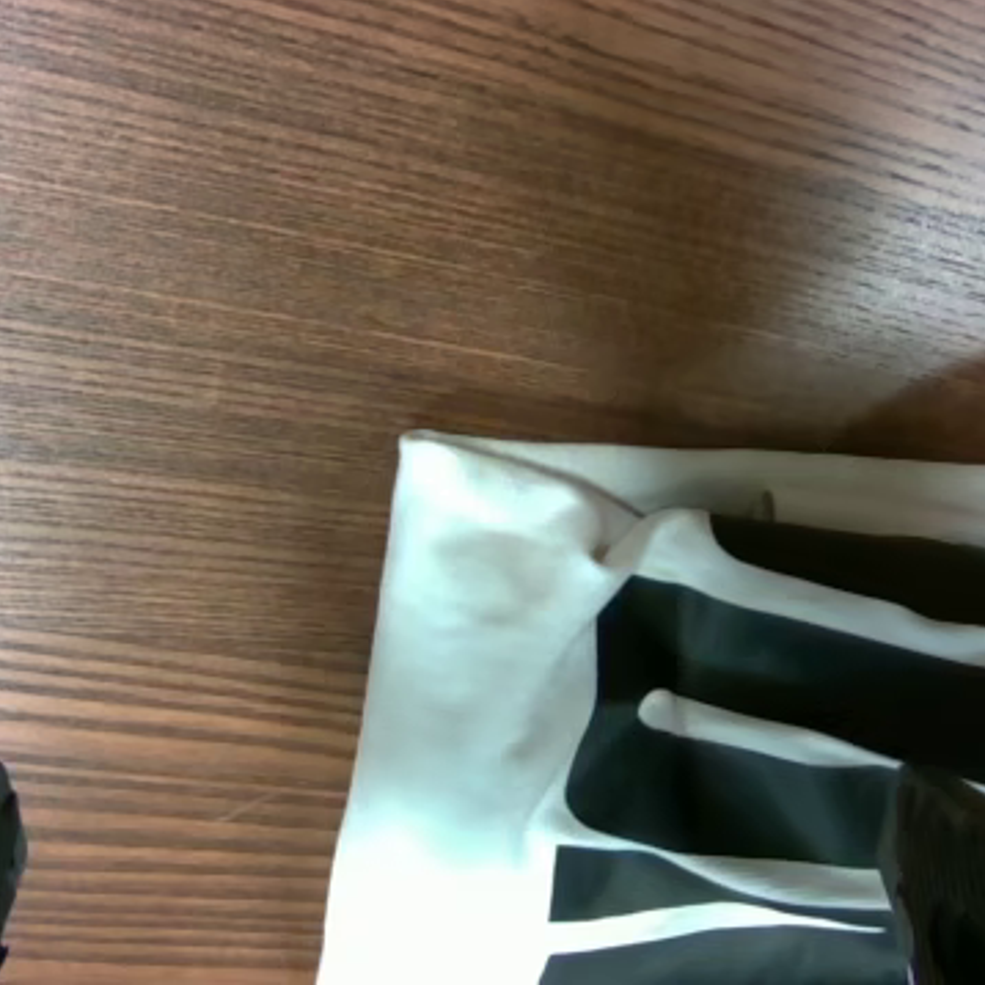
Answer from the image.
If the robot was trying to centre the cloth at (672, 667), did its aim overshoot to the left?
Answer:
Yes.
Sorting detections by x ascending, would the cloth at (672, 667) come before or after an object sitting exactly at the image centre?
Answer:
After.
